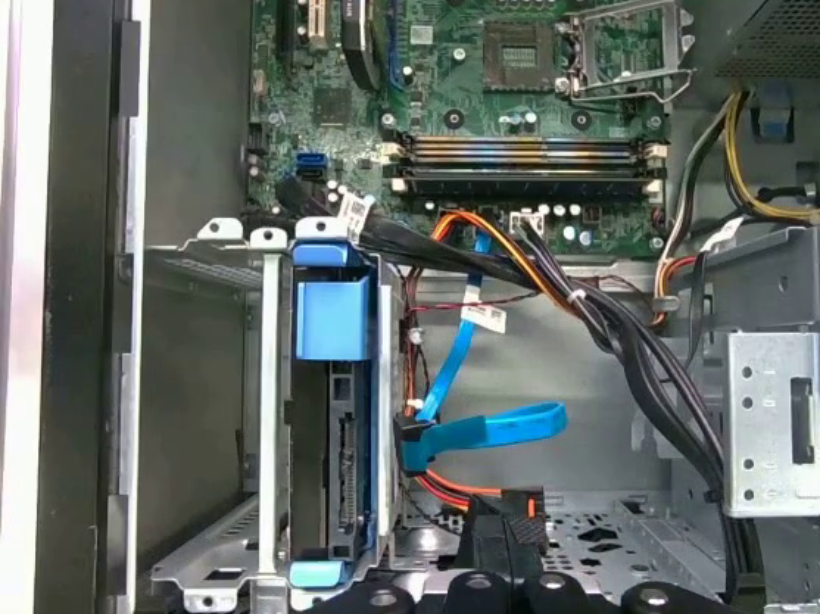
The breadth of the chip seen at (518, 47) is about 41 millimeters.
